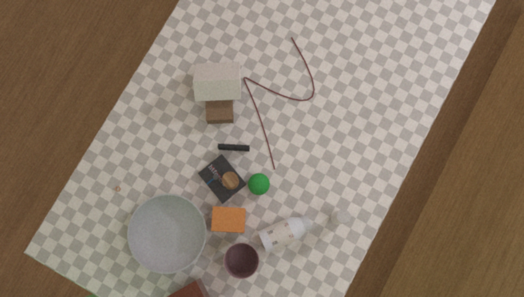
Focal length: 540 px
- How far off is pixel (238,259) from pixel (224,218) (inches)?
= 3.7
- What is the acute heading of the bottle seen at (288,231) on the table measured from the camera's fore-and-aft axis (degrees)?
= 65
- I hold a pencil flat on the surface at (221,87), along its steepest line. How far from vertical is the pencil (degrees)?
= 47
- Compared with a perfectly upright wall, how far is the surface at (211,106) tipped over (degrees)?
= 90
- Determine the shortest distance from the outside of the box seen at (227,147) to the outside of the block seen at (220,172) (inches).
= 0.4
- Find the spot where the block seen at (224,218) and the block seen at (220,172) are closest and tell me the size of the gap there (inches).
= 0.3
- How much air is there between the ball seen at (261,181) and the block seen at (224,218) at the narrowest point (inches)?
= 1.3
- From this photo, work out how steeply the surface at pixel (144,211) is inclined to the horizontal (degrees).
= 51
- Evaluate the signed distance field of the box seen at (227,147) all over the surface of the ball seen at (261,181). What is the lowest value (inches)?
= 1.9
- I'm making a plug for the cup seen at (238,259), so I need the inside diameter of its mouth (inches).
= 2.4
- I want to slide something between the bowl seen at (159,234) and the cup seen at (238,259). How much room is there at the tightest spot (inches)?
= 1.8
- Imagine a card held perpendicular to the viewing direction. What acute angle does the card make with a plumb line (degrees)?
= 80
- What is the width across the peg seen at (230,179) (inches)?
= 1.2
